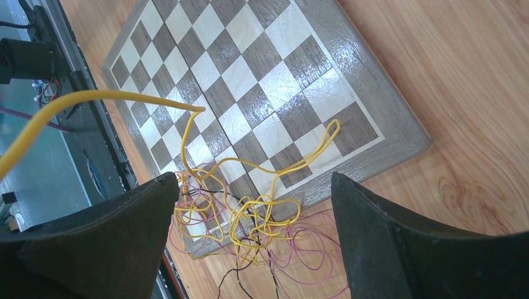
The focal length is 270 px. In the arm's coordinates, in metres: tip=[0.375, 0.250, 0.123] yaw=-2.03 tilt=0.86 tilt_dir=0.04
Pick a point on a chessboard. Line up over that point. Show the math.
Chessboard: pixel (267, 60)
Spot straight below the gripper: (306, 156)
Error right in the picture ≈ -0.036 m
Error up in the picture ≈ 0.079 m
Picture right, in the arm's axes = (cos(yaw), sin(yaw)) = (cos(-2.03), sin(-2.03)) = (-0.443, -0.896)
Picture up, in the arm's axes = (-sin(yaw), cos(yaw)) = (0.896, -0.443)
Move = error right × picture right + error up × picture up = -0.036 × (-0.443, -0.896) + 0.079 × (0.896, -0.443) = (0.087, -0.003) m
Target = tip + move = (0.375, 0.250) + (0.087, -0.003) = (0.462, 0.247) m
Distance to move = √(0.087² + (-0.003)²) = 0.087 m
Lined up to begin with (within 0.02 m)? 0.087 ≥ 0.02, so no
